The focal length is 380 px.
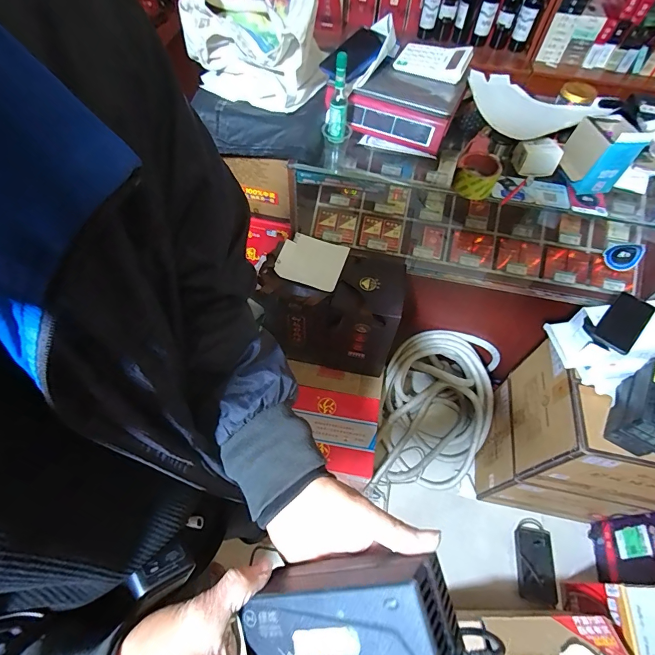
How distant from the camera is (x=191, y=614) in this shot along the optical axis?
268mm

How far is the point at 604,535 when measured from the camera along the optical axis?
1192 millimetres

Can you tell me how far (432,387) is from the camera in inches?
52.26

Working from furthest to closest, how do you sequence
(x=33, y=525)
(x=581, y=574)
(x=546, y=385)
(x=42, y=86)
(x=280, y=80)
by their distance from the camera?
(x=581, y=574), (x=546, y=385), (x=280, y=80), (x=33, y=525), (x=42, y=86)

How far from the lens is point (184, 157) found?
0.236 metres

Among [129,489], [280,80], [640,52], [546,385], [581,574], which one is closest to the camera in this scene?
[129,489]

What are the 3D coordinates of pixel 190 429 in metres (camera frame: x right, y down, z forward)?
(-0.110, 0.082, 0.308)

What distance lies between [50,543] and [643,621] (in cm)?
124.4

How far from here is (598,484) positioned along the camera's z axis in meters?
0.950

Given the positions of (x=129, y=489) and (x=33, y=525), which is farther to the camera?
(x=129, y=489)

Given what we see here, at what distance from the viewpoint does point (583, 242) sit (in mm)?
1048

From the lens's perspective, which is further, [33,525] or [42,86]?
[33,525]

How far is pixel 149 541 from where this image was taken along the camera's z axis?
0.312 m

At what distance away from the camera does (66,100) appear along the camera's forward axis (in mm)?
164

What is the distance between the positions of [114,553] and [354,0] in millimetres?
2250

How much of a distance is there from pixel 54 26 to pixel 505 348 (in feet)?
4.277

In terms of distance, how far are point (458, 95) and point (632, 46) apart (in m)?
1.401

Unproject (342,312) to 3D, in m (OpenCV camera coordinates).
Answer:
(0.040, -0.038, 0.990)

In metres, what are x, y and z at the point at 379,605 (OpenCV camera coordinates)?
(0.033, 0.179, 0.246)

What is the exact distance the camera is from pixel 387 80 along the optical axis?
0.899m

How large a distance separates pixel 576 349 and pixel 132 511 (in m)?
0.923

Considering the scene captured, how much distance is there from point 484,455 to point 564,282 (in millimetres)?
622

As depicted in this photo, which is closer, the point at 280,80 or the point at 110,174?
the point at 110,174
